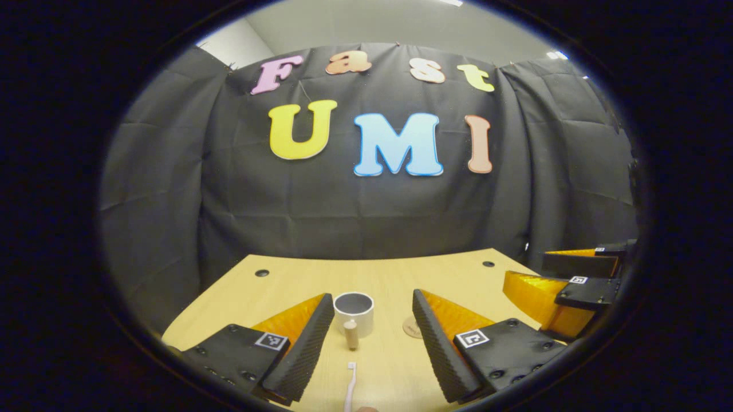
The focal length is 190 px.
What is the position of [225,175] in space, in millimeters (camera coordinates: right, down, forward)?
(-713, -195, 708)

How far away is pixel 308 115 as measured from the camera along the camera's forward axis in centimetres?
68.3

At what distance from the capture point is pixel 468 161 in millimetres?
736

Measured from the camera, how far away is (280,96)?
2.137ft

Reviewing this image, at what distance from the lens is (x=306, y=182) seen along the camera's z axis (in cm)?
74.0

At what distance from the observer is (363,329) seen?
308 mm

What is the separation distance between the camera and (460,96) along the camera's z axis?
0.66 meters

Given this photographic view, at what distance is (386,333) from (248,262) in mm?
649

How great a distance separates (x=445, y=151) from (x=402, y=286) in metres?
0.65

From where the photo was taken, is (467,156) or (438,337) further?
(467,156)

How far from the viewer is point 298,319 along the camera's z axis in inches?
3.50

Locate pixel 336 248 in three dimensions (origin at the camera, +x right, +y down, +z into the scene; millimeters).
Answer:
(-136, 191, 781)

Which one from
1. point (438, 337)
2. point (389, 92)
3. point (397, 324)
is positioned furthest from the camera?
point (389, 92)

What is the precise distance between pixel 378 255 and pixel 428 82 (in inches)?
39.09

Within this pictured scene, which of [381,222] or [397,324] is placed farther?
[381,222]

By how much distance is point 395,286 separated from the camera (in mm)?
519

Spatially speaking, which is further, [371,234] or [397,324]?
[371,234]

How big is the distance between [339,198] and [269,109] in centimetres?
61.5

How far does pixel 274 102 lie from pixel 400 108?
1.973 ft

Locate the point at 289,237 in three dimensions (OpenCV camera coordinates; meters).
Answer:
(-0.352, 0.140, 0.768)

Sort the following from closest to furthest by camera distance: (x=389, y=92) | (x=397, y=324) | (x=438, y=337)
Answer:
1. (x=438, y=337)
2. (x=397, y=324)
3. (x=389, y=92)

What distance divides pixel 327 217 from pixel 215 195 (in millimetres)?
649

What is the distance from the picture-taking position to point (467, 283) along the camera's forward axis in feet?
1.60
